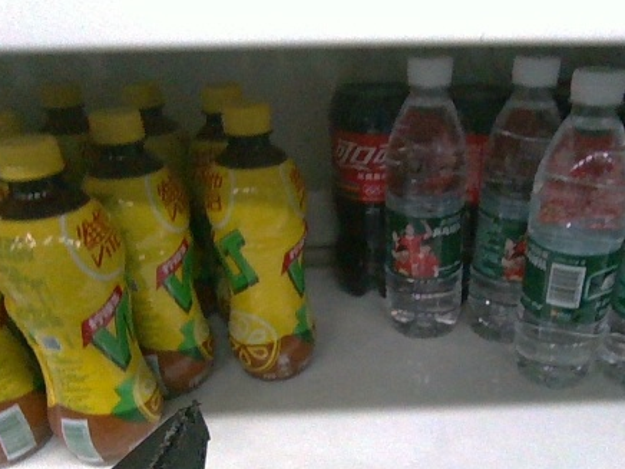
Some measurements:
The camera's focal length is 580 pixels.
* **Euclidean distance to the bottle located at (579, 201) from fingertips:** 300mm
